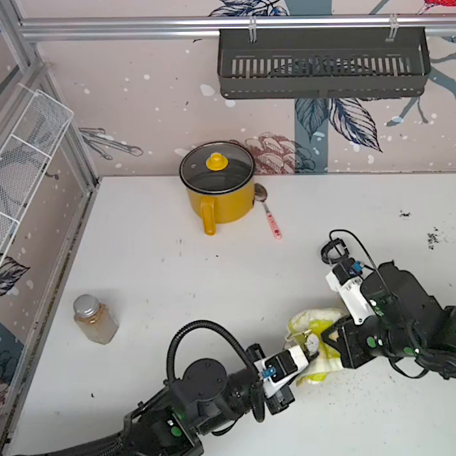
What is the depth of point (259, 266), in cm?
107.3
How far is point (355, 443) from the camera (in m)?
0.833
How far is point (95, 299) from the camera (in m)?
0.884
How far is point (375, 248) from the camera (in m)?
1.100
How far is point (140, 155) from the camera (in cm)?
122.8
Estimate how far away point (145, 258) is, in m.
1.086
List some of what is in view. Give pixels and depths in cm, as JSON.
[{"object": "yellow pot with lid", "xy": [218, 185], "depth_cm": 105.0}, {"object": "small glass spice jar", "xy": [94, 318], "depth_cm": 88.1}, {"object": "black hanging wire basket", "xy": [391, 61], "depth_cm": 95.3}, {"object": "pink handled spoon", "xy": [261, 192], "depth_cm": 118.5}]
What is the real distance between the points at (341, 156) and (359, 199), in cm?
12.6
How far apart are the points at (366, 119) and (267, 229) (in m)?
0.361
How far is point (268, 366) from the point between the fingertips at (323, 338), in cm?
16.1
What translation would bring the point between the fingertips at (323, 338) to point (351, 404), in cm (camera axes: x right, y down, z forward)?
5.9, 14.6, 10.2
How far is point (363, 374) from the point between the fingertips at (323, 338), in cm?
18.9
